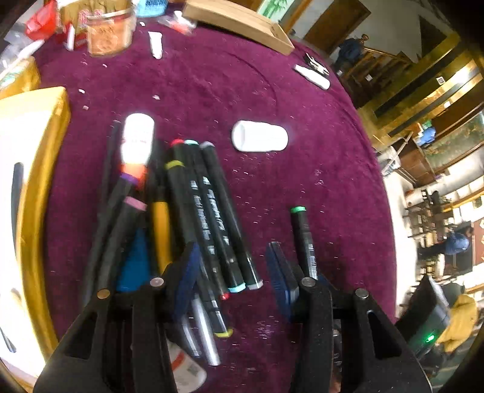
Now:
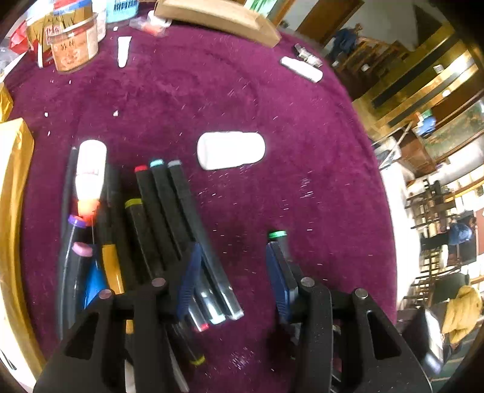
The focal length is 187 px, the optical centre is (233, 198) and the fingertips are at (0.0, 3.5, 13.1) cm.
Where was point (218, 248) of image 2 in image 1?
[248, 219]
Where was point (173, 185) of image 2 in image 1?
[206, 163]
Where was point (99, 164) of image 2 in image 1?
[146, 133]
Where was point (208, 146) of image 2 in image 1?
[246, 130]
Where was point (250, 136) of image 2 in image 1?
[277, 127]
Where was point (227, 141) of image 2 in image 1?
[260, 128]
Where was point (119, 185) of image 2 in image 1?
[163, 156]
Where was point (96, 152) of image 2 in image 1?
[144, 124]
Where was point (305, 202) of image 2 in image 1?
[319, 188]
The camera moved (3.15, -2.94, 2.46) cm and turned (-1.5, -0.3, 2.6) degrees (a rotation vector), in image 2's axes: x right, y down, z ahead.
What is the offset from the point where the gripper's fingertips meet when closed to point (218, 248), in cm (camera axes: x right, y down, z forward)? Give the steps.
In image 1: (248, 219)
Lens distortion: small
With the camera's turn undone = (248, 219) rotated by (1.5, 0.3, -2.6) degrees = (250, 213)
Disparity in y = 213 − 248 = -35 px
Pixels from centre = 213 − 198 = 15 px
Depth = (focal length × move down − pixels from centre × move ahead) / disparity = (187 × (-2.94) − 15 × 2.46) / (-35) = (-549.78 − 36.9) / (-35) = -586.68 / (-35) = 16.8 cm
Right of the camera = (x − centre x) × depth / focal length = (218 − 233) × 16.8 / 187 = -1.3 cm
Down from the camera = (y − centre y) × depth / focal length = (248 − 198) × 16.8 / 187 = 4.5 cm
From the fingertips = (right, down, depth) − fingertips = (-1.3, 4.5, 16.8) − (0.0, 3.5, 13.1) = (-1.3, 1.0, 3.7) cm
Between the fingers? no
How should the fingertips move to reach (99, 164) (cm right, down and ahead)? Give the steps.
In image 1: (146, 133)
Lens distortion: too large to triangulate
Estimated depth ≈ 12.2 cm
Right of the camera ≈ -10.9 cm
Down from the camera ≈ -2.8 cm
From the fingertips = (right, down, depth) − fingertips = (-10.9, -2.8, 12.2) − (0.0, 3.5, 13.1) = (-10.9, -6.3, -0.9) cm
Between the fingers? no
